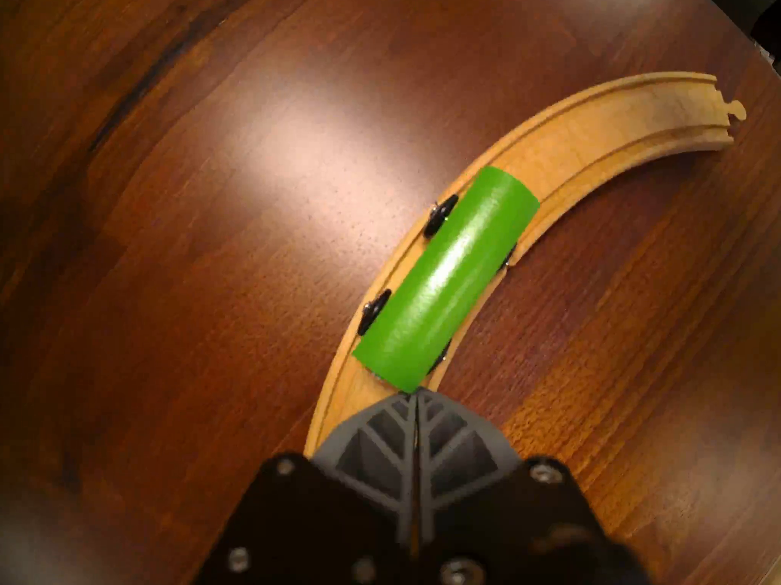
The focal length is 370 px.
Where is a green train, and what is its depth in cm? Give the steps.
Location: (405, 329)
Endpoints: (376, 374), (507, 173)
Apparent span = √((507 − 376)² + (374 − 173)²) = 240 px
True span ≈ 7.7 cm
Depth = focal length × true span / apparent span = 370 × 7.7 / 240 = 11.9 cm
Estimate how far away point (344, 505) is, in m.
0.07
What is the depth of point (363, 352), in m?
0.12
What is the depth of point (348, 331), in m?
0.14
